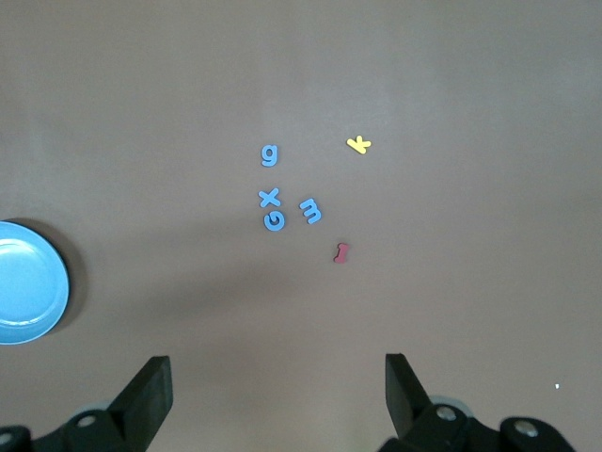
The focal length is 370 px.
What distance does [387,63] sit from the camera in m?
0.549

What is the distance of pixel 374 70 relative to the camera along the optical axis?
55.0 cm

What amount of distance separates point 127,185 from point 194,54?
0.731 feet

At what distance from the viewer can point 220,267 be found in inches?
23.28

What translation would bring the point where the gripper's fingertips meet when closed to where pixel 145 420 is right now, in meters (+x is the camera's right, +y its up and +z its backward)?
(-0.044, -0.007, 0.040)

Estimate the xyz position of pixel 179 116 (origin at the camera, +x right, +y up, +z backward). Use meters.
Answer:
(-0.188, 0.169, -0.550)

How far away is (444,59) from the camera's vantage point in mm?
552

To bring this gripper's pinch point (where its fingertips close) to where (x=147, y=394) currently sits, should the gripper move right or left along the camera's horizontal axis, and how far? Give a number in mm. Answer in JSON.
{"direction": "left", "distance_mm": 43}

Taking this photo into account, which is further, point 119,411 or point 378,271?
point 378,271

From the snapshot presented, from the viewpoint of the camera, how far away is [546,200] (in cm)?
59.4

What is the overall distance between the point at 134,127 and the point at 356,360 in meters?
0.523

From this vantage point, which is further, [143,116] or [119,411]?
[143,116]

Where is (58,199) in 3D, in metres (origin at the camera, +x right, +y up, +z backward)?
(-0.381, 0.044, -0.563)

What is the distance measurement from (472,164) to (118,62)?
1.850 feet

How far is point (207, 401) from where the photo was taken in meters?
0.631

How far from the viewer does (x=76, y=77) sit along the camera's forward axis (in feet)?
1.754

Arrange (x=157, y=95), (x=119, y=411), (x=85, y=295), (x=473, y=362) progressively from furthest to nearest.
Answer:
(x=473, y=362) > (x=85, y=295) > (x=157, y=95) > (x=119, y=411)

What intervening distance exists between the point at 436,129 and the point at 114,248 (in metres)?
0.545

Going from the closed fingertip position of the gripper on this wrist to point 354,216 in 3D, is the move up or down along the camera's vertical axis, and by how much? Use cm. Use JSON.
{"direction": "up", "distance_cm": 7.8}

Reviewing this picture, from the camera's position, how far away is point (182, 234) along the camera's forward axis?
0.580 meters

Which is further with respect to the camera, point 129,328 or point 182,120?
point 129,328

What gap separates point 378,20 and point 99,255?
1.856ft

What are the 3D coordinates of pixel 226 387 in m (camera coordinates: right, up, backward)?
(-0.133, -0.277, -0.628)

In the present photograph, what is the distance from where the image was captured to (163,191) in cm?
56.8

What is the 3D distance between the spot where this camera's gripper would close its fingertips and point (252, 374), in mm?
506

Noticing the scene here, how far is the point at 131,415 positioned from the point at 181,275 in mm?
498

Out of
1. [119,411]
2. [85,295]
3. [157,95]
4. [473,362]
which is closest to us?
[119,411]
